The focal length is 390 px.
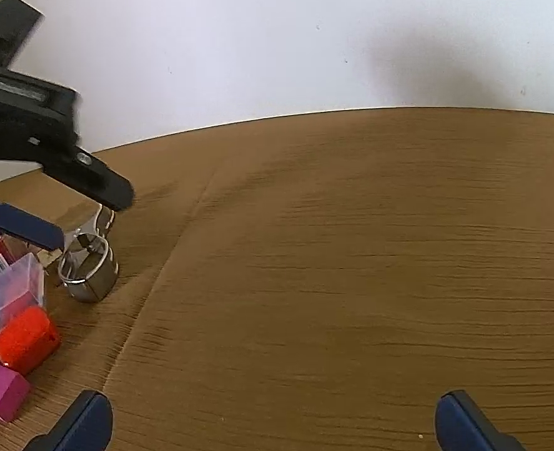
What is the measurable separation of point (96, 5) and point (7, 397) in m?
0.50

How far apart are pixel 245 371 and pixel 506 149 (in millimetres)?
308

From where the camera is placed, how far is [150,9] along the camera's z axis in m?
0.43

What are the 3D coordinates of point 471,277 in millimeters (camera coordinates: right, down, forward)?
(104, 25, 187)

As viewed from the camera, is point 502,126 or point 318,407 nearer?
point 318,407

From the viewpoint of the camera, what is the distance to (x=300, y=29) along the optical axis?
16.13 inches

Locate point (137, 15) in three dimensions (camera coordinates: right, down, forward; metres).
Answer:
(-0.181, -0.285, 0.435)

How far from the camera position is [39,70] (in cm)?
50.7

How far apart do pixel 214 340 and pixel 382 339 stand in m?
0.08

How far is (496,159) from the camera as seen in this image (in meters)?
0.30

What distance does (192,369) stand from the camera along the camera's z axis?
17.4 centimetres

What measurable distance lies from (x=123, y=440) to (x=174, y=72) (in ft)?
1.50

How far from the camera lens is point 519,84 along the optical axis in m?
0.36

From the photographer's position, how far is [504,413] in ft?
0.39

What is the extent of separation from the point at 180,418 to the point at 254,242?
13.5 cm

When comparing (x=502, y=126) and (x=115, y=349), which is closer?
(x=115, y=349)

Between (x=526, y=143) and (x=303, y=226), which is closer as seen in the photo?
(x=303, y=226)

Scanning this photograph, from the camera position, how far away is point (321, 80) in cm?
44.4

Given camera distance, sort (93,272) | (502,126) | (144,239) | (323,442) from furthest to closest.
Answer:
(502,126), (144,239), (93,272), (323,442)

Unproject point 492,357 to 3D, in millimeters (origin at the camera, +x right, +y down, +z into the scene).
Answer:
(95, 54, 142)

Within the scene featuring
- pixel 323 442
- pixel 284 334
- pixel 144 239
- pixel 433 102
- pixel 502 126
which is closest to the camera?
pixel 323 442

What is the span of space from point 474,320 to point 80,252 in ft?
0.84

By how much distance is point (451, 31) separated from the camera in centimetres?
36.0
